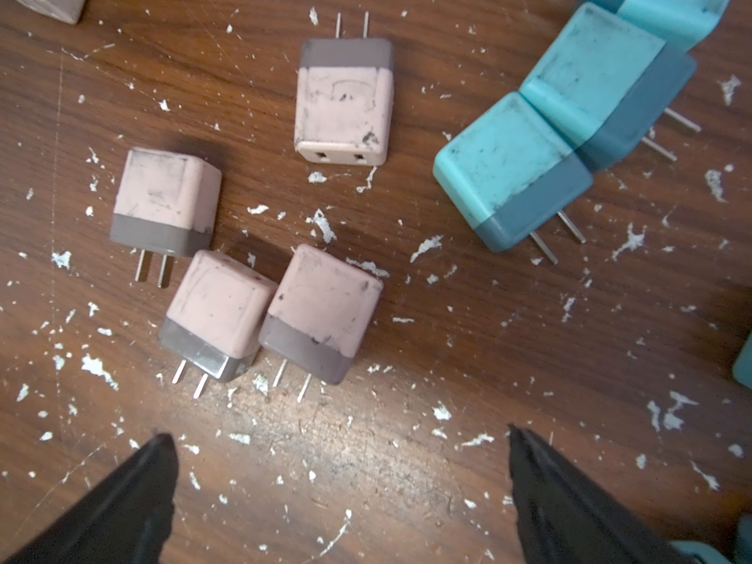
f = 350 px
Moving forward 3 centimetres along where it's aimed, does the hand stay short of the teal plug seen at (x=509, y=172)?
yes

